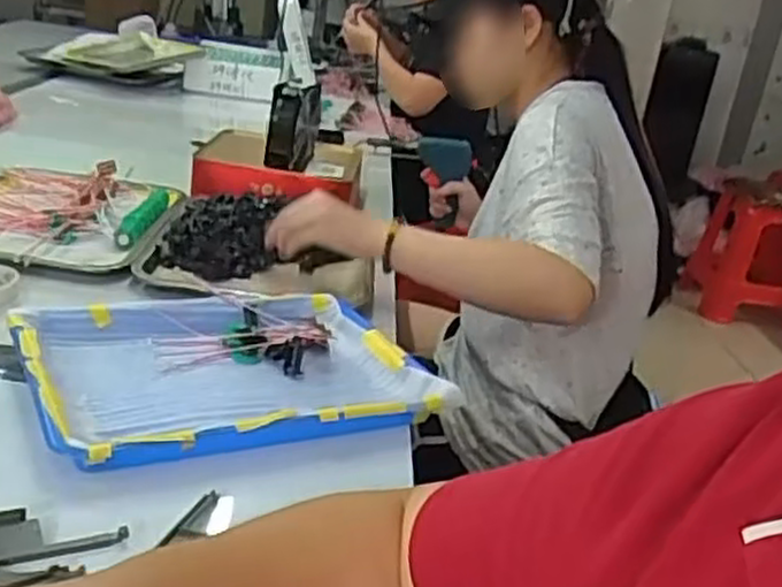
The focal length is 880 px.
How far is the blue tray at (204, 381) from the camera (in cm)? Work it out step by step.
Opposite edges: (36, 415), (451, 386)
Actual size: about 36.3 cm
Apparent size = sqrt((451 - 36)^2 + (415 - 386)^2) = 416 px
Depth = focal length * actual size / apparent size = 880 * 36.3 / 416 = 76.8 cm
